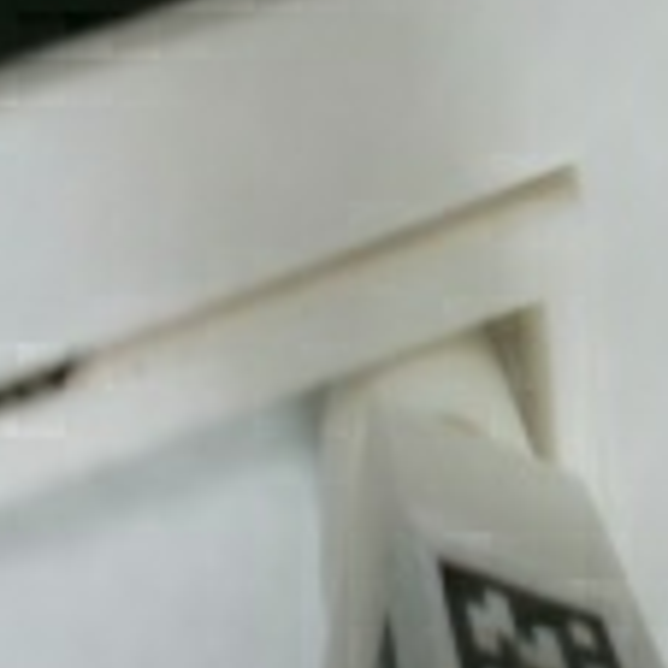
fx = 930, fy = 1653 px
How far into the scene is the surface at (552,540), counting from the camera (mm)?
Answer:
107 millimetres.
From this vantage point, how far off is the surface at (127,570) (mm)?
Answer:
159 millimetres.
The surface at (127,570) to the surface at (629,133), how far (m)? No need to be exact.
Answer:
0.09 metres.
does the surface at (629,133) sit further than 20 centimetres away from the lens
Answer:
No.
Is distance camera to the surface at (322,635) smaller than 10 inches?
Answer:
Yes.
